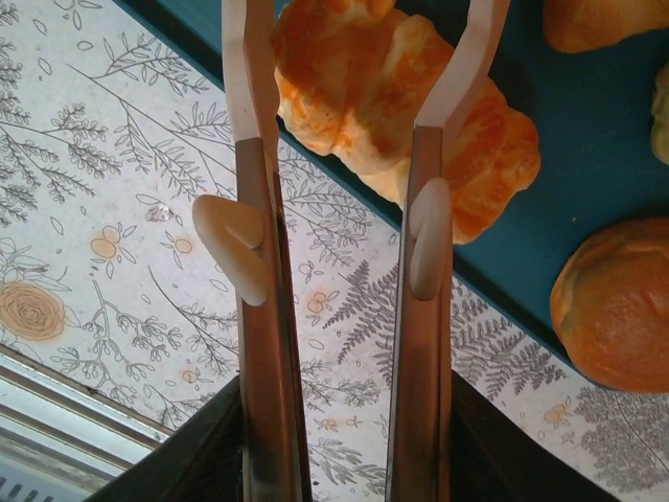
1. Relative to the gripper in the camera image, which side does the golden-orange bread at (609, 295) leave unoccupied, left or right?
left
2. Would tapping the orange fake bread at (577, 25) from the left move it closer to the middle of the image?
no
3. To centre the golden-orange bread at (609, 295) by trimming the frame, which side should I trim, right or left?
left
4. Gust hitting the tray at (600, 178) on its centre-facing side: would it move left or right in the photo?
right
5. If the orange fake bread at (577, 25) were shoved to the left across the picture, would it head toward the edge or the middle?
the middle
